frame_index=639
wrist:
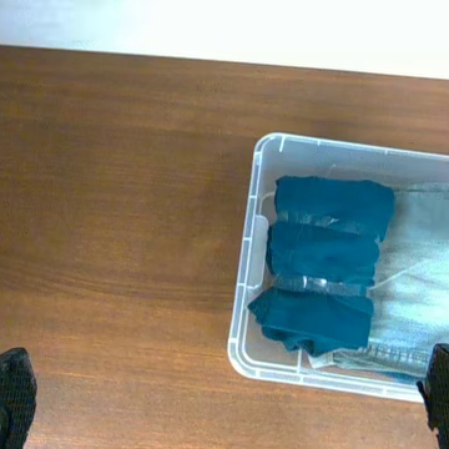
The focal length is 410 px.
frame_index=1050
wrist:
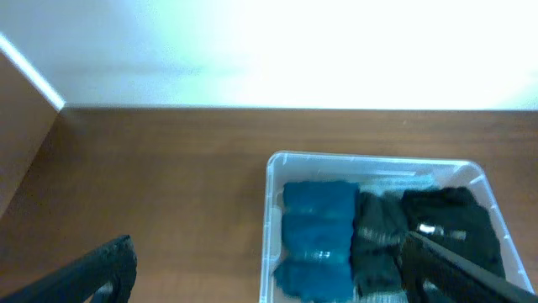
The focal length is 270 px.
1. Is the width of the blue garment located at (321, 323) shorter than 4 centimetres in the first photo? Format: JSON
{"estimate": false}
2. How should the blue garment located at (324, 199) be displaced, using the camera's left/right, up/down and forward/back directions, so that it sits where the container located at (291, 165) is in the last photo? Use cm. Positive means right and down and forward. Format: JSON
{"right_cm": -5.0, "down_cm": -5.5, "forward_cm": 5.9}
